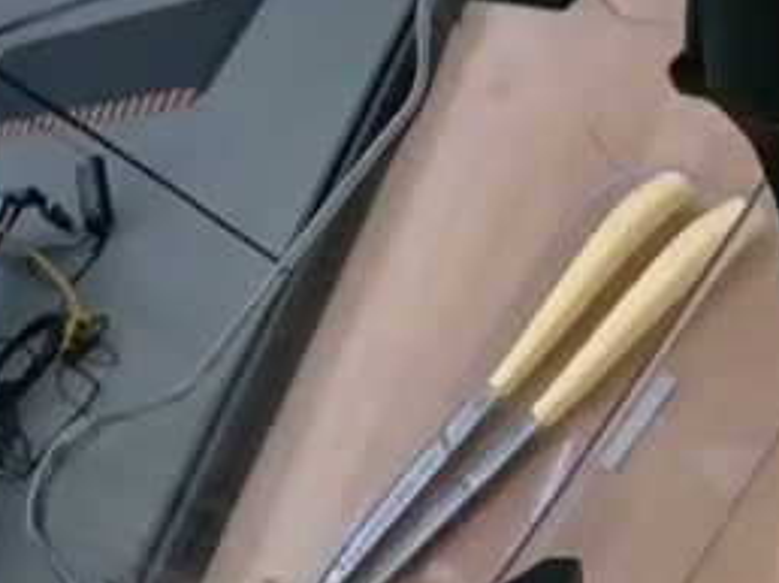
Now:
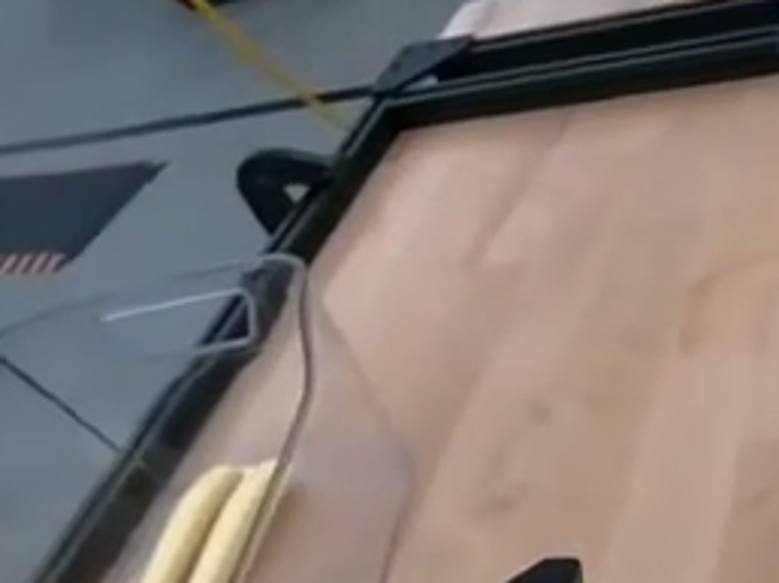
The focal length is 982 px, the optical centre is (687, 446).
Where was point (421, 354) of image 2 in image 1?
[599, 77]
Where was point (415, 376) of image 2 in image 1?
[596, 99]
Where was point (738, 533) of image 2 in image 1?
out of view
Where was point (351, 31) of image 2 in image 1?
out of view
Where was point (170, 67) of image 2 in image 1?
out of view
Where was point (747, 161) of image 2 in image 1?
out of view
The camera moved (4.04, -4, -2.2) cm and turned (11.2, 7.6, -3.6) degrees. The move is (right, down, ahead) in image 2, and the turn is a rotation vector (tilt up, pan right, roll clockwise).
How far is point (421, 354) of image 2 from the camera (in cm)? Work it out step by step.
Same point in image 1: (599, 77)
Lens distortion: small
Without the rotation = (599, 77) rotated by (-11.2, -7.6, 3.6) degrees = (490, 270)
Shift in y = 270 - 354 = -84 px
Pixels from centre = 270 - 446 = -176 px
Depth = (focal length * move down - pixels from centre * move ahead) / shift = (982 * (-4) - (-176) * (-2.2)) / (-84) = (-3928 - 387.2) / (-84) = -4315.2 / (-84) = 51.4 cm
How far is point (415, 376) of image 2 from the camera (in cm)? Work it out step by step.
Same point in image 1: (596, 99)
Lens distortion: small
Without the rotation = (596, 99) rotated by (-11.2, -7.6, 3.6) degrees = (485, 290)
Shift in y = 290 - 376 = -86 px
Pixels from centre = 290 - 446 = -156 px
Depth = (focal length * move down - pixels from centre * move ahead) / shift = (982 * (-4) - (-156) * (-2.2)) / (-86) = (-3928 - 343.2) / (-86) = -4271.2 / (-86) = 49.7 cm
